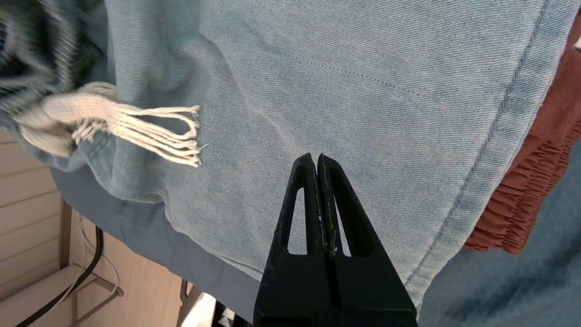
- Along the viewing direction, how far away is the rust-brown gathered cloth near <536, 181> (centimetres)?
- 17.6 centimetres
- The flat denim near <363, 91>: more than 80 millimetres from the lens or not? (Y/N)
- Y
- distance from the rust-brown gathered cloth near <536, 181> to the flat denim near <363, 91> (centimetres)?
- 12.0 centimetres
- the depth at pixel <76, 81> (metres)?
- 0.243 metres
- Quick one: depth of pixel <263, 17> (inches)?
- 7.1 inches
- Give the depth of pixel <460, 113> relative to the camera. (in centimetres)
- 15.3 centimetres
